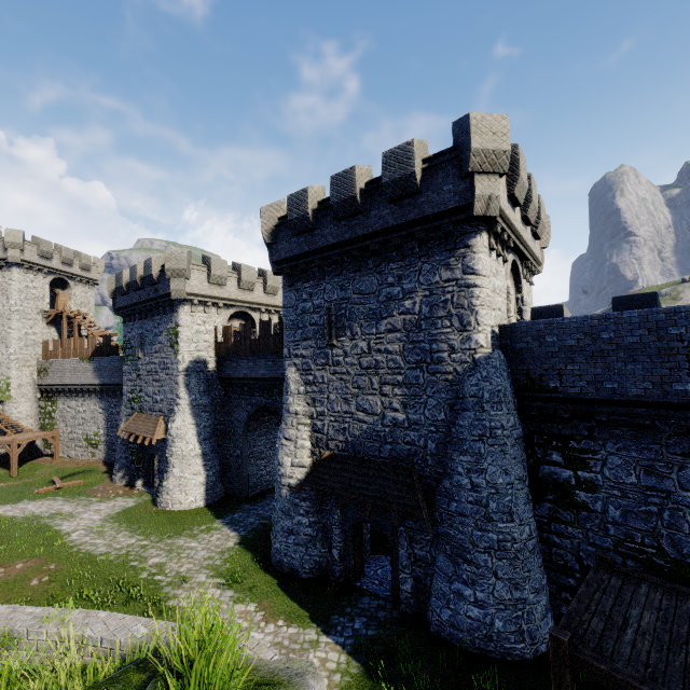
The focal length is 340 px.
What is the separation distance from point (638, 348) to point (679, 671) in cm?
716

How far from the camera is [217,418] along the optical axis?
25328mm

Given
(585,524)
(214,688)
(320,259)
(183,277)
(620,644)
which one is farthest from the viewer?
(183,277)

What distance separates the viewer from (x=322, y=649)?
11109 mm

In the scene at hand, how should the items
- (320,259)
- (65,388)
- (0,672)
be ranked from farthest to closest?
(65,388), (320,259), (0,672)

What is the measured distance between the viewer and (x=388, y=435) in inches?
535

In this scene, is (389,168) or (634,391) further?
(389,168)

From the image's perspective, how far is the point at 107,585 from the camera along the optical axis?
1484 cm

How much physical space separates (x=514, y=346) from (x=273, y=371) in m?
14.4

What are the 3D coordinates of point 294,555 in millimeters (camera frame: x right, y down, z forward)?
(-2227, 9365, 15328)

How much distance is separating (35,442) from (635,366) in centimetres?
4666

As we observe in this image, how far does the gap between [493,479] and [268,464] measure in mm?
18912

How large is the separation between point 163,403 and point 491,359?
22.5 meters

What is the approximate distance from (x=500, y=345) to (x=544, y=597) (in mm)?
8144

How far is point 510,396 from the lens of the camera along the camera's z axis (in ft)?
37.4

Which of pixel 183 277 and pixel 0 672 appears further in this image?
pixel 183 277

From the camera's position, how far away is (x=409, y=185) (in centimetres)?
1230

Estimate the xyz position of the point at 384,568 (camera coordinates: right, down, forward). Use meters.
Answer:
(1.76, 10.01, 15.43)

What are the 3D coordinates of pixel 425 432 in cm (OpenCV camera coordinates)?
(295, 322, 1266)

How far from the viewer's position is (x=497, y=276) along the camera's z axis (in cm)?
1300

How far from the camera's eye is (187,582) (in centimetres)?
1488

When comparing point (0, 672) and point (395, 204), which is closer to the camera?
point (0, 672)

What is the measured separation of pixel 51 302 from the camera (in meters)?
43.6
